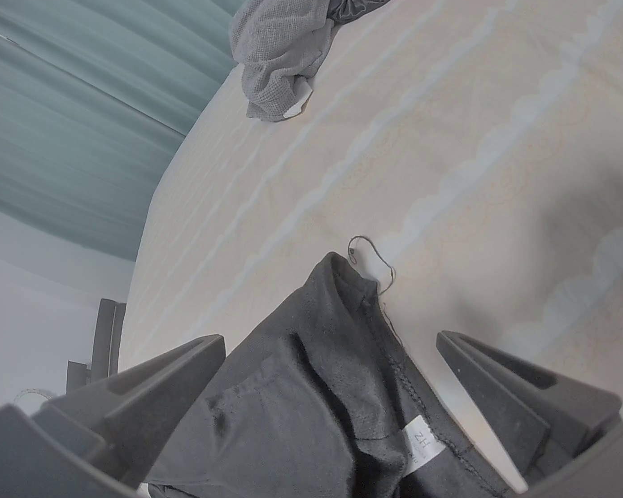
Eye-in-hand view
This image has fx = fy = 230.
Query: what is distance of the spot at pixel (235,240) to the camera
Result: 252 mm
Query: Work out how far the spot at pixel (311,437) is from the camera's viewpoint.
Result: 107 mm
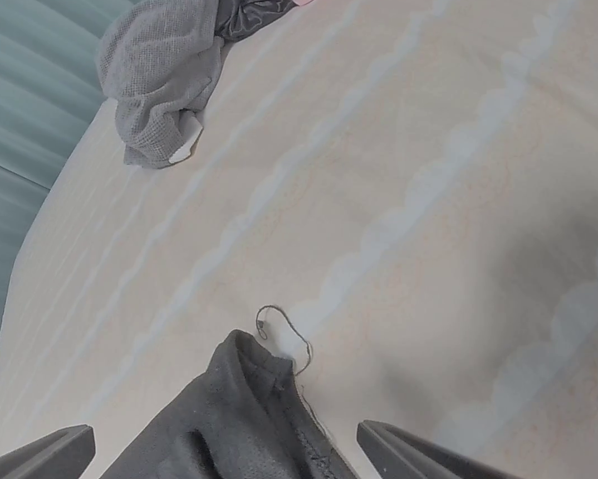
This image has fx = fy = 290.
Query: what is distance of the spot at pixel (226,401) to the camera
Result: 108 mm
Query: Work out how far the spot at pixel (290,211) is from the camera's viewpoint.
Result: 162 mm
